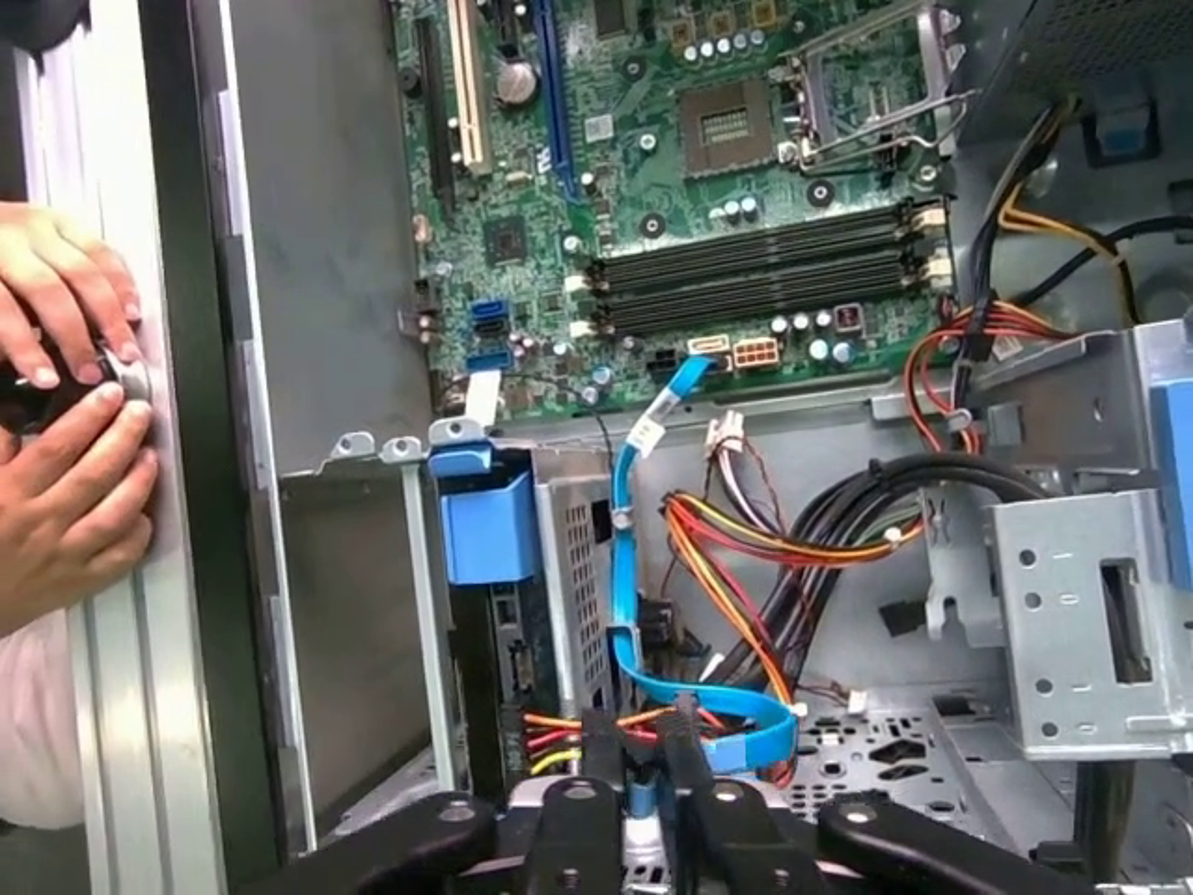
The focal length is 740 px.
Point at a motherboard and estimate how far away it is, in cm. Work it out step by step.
Location: (657, 181)
Edges: (414, 209), (946, 209)
Apparent size = 946 - 414 = 532 px
Real size ≈ 24.4 cm
Distance = focal length × real size / apparent size = 740 × 24.4 / 532 = 33.9 cm
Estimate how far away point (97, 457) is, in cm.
40.0
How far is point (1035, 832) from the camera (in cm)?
21.1
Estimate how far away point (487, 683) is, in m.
0.21
